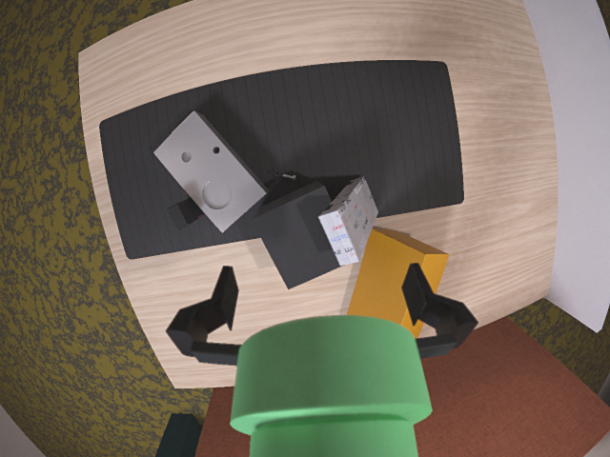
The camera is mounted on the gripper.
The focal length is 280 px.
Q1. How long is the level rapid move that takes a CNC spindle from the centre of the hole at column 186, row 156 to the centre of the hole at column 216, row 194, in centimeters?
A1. 6

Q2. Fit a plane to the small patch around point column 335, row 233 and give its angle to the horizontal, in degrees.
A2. 28

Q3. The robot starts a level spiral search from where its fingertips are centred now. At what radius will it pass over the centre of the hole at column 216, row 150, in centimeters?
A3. 13

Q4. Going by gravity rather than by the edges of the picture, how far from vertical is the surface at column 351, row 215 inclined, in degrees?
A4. 28

